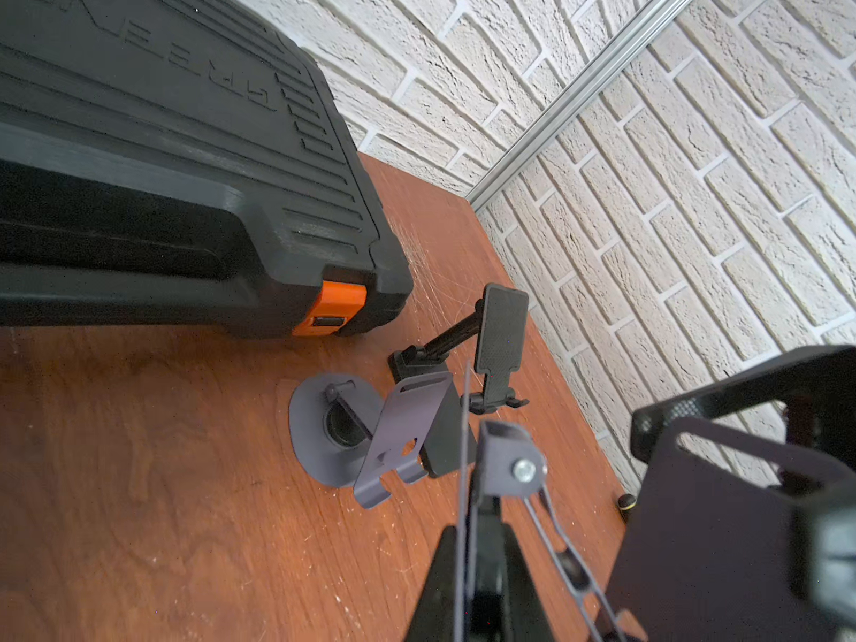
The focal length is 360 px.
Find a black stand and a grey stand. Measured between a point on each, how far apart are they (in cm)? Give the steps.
Black stand: at (495, 322), depth ≈ 29.0 cm
Grey stand: at (353, 431), depth ≈ 26.8 cm
Gap in the image plane ≈ 13.1 cm
Depth gap = 29.0 - 26.8 = 2.2 cm
Distance = sqrt(gap in the image plane^2 + depth gap^2) = sqrt(13.1^2 + 2.2^2) = 13.3 cm
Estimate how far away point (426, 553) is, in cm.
26.8
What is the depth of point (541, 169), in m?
0.693
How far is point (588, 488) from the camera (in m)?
0.504
